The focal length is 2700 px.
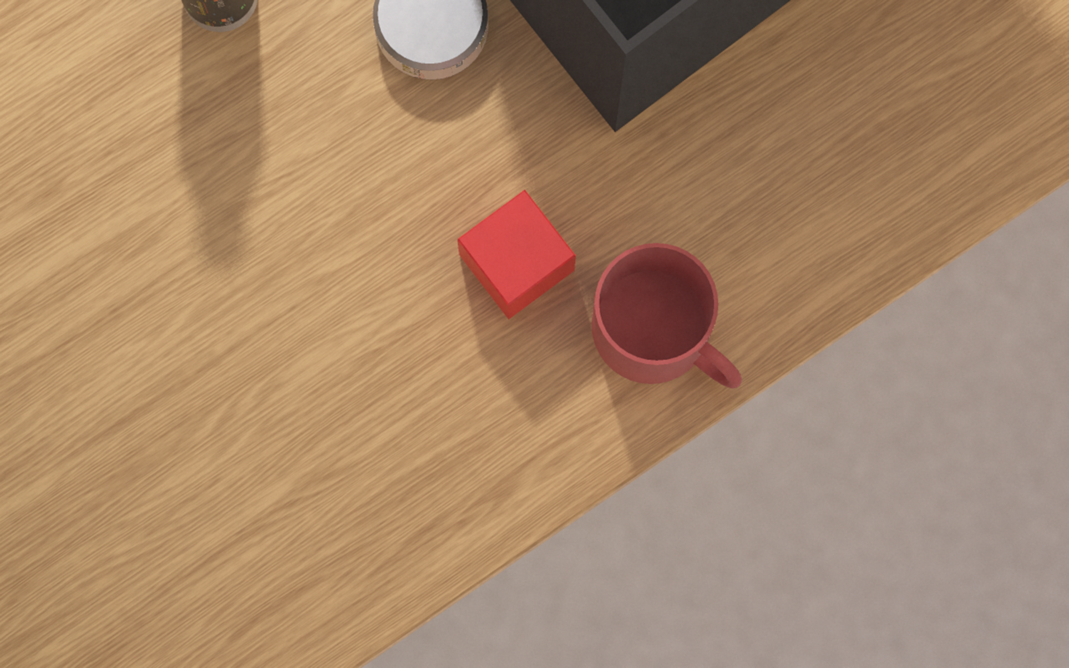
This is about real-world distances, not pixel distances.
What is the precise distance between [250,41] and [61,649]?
1.544ft

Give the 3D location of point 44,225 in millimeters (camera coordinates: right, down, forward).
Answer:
(-362, -81, 1998)

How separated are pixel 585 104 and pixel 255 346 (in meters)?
0.30

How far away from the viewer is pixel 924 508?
9.540 ft

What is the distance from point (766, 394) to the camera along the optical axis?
9.605 feet

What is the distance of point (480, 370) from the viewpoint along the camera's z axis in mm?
1981

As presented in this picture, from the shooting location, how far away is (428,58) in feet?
6.51

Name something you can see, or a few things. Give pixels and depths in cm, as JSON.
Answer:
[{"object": "mug", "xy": [659, 316], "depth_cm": 198.4}]

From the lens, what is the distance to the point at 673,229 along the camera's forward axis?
2.00 metres

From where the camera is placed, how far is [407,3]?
6.529 ft

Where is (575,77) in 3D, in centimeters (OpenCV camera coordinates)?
(3.1, -19.0, 200.0)

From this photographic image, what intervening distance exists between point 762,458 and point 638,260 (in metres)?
1.01

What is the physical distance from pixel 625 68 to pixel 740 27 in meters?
0.18

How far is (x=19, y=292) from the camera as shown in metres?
1.99

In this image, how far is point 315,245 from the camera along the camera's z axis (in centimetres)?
199.6

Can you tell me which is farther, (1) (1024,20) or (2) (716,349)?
(1) (1024,20)
